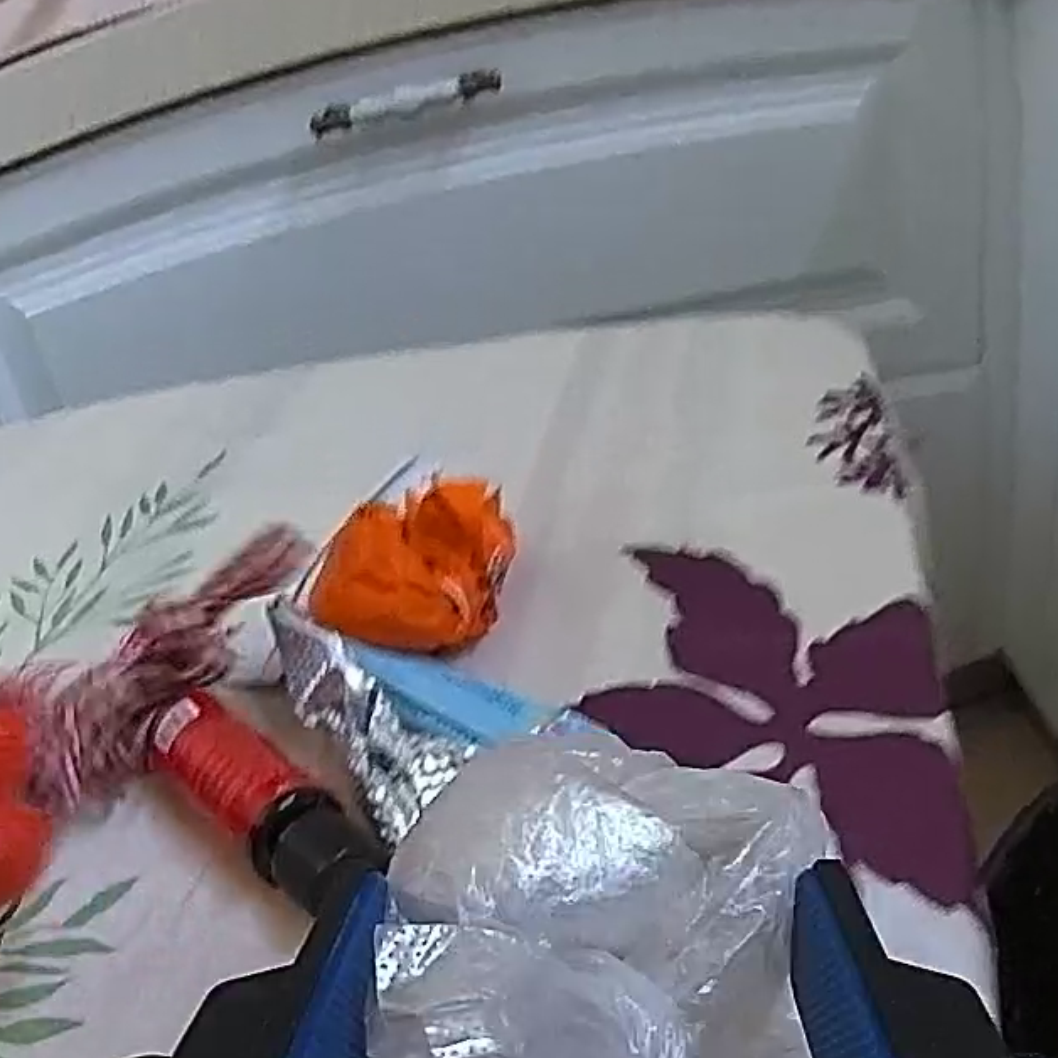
Starting a slow downward pan at the top of the picture, which would a viewer see before the other: the silver foil wrapper at pixel (400, 764) or the orange-dotted wrapper at pixel (418, 573)?
Answer:
the orange-dotted wrapper
If the photo were read like a map with north at the top, which of the orange-dotted wrapper at pixel (418, 573) or the silver foil wrapper at pixel (400, 764) would be further north?
Answer:
the orange-dotted wrapper
